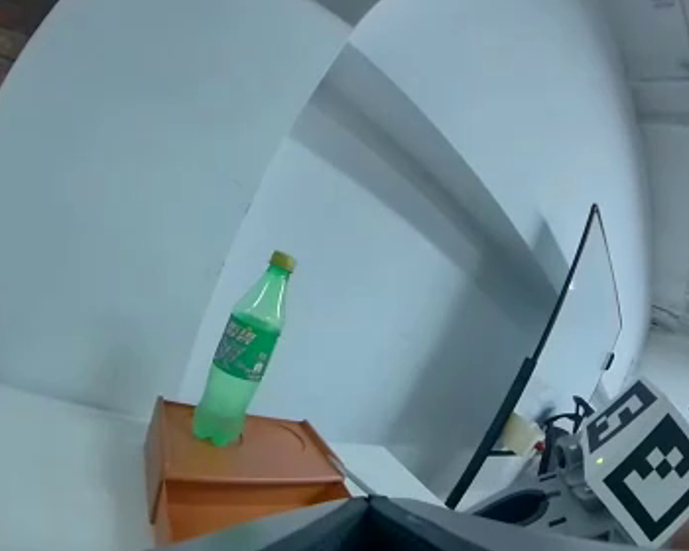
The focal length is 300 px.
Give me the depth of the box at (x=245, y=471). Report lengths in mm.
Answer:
274
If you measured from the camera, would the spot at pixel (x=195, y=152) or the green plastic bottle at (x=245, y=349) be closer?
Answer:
green plastic bottle at (x=245, y=349)
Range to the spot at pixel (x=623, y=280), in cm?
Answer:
171.2
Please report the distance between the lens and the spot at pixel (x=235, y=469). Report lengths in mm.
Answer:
270
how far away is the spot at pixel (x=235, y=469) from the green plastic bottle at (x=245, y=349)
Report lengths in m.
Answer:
0.137
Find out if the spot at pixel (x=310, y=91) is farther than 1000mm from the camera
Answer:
no
